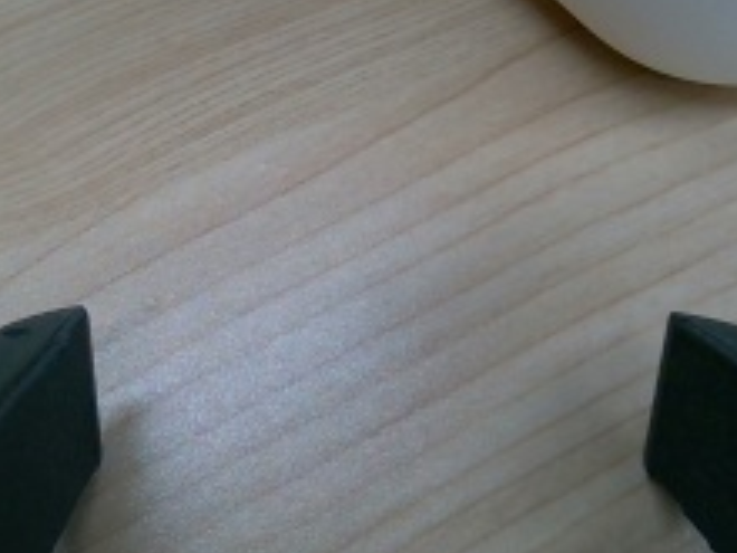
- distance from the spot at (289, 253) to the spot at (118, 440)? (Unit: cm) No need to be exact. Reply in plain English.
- distance from the spot at (289, 253) to the spot at (118, 440) is roughly 4 cm
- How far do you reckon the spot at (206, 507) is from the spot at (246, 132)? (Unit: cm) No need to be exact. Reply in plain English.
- Taking depth into account, the spot at (206, 507) and the spot at (246, 132) are 7 cm apart.
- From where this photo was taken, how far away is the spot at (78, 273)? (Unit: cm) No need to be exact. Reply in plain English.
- Measured from the camera, the spot at (78, 273) is 12 cm away.
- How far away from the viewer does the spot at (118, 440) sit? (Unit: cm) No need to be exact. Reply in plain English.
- The camera's distance to the spot at (118, 440) comes out to 10 cm.
